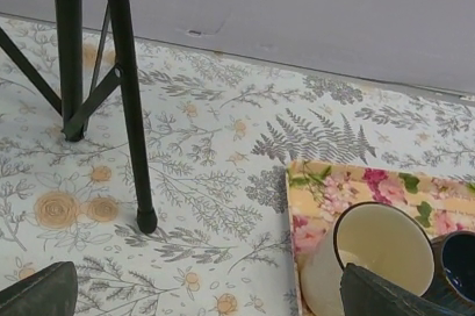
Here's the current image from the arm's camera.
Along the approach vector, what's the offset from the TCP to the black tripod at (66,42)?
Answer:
Roughly 24.3 centimetres
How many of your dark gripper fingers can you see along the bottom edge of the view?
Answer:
Two fingers
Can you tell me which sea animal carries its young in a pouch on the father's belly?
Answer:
The seahorse
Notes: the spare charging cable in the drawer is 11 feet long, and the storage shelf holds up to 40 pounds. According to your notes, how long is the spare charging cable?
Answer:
The spare charging cable is 11 feet long.
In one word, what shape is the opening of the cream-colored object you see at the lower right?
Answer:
Round
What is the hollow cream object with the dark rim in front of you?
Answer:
It is a cup.
